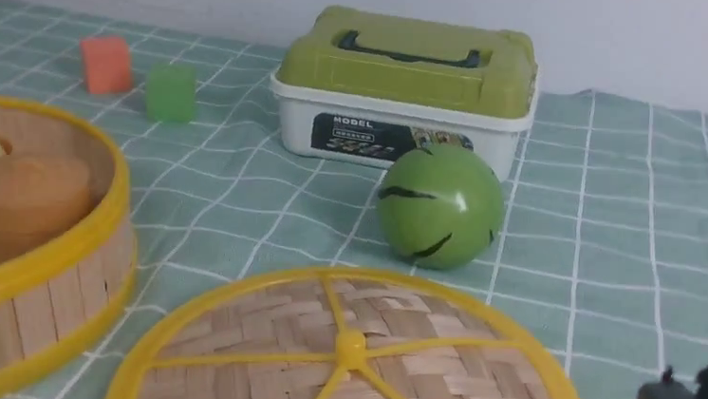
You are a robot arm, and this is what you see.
<question>The spot at column 38, row 356 and the spot at column 151, row 227: which of them is farther from the lens? Reply in plain English.</question>
<answer>Of the spot at column 38, row 356 and the spot at column 151, row 227, the one sitting further away is the spot at column 151, row 227.</answer>
<question>At what distance from the camera does the spot at column 208, row 353 appear? Reply in plain English.</question>
<answer>In this image, the depth of the spot at column 208, row 353 is roughly 16.3 in.</answer>
<question>When you look at this photo, can you tell me which of the two, the spot at column 9, row 273 or the spot at column 687, row 12, is positioned farther away from the camera that took it? Reply in plain English.</question>
<answer>Out of the spot at column 9, row 273 and the spot at column 687, row 12, the one further from the camera is the spot at column 687, row 12.</answer>
<question>I want the one farther from the camera, the spot at column 522, row 226 or the spot at column 349, row 322. Reply in plain English.</question>
<answer>When the spot at column 522, row 226 and the spot at column 349, row 322 are compared by camera distance, the farther is the spot at column 522, row 226.</answer>
